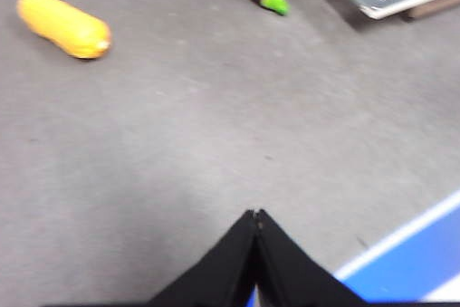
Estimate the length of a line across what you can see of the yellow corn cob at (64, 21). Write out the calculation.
Actual size: about 4.5 cm
Endpoints: (54, 41), (72, 7)
Size in pixels = sqrt((72 - 54)^2 + (41 - 7)^2) = 38 px
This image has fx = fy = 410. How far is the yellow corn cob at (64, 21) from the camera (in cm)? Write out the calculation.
Distance from the camera = focal length * actual size / size in pixels = 410 * 4.5 / 38 = 48.6 cm
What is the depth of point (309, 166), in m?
0.40
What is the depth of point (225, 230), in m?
0.36
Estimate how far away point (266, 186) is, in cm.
38.7
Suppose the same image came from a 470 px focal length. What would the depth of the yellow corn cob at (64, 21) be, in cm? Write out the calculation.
Distance from the camera = focal length * actual size / size in pixels = 470 * 4.5 / 38 = 55.7 cm
